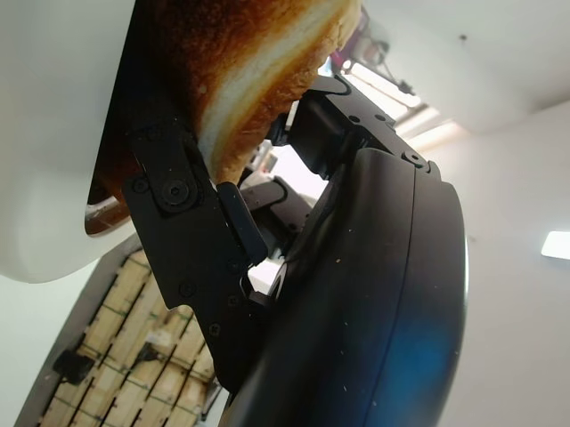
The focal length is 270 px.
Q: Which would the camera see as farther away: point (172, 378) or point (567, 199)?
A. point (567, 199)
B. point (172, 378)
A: B
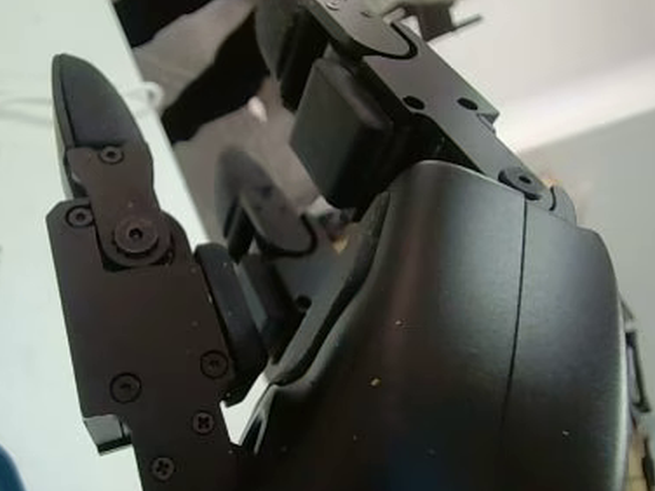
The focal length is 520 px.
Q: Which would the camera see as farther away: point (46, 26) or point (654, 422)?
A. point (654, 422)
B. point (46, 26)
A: A
